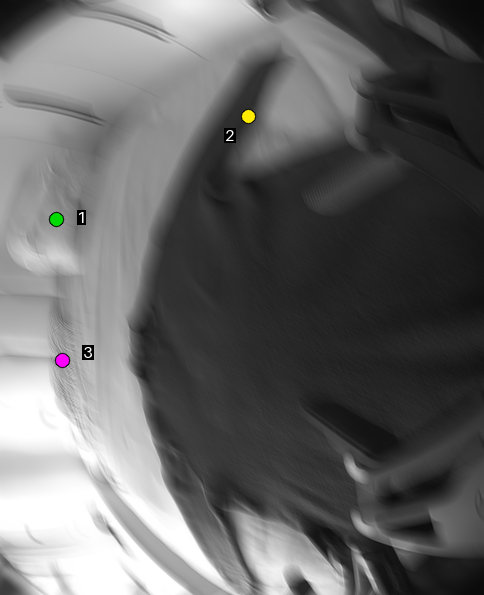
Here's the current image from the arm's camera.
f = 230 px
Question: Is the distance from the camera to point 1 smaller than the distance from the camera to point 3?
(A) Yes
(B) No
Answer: A

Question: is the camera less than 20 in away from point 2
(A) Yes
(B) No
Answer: A

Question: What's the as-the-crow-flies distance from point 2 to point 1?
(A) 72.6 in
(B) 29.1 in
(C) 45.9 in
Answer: C

